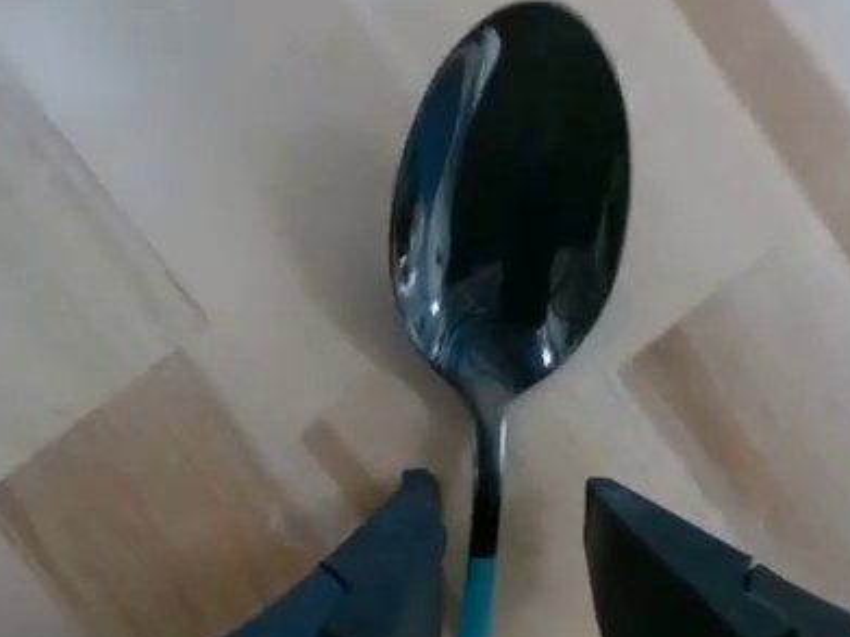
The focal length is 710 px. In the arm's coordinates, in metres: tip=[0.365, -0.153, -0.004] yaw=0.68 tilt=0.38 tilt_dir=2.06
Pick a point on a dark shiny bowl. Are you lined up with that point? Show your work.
Dark shiny bowl: at (514, 196)
Spot straight below the gripper: (519, 501)
Gap right in the picture ≈ -0.003 m
Gap up in the picture ≈ 0.044 m
Picture right, in the arm's axes = (cos(yaw), sin(yaw)) = (cos(0.68), sin(0.68)) = (0.778, 0.629)
Picture up, in the arm's axes = (-sin(yaw), cos(yaw)) = (-0.629, 0.778)
Move = gap right × picture right + gap up × picture up = -0.003 × (0.778, 0.629) + 0.044 × (-0.629, 0.778) = (-0.030, 0.032) m
Goal = tip + move = (0.365, -0.153) + (-0.030, 0.032) = (0.335, -0.121) m
Length of the move = √((-0.030)² + 0.032²) = 0.044 m
Lined up (within 0.02 m)? 0.044 ≥ 0.02, so no
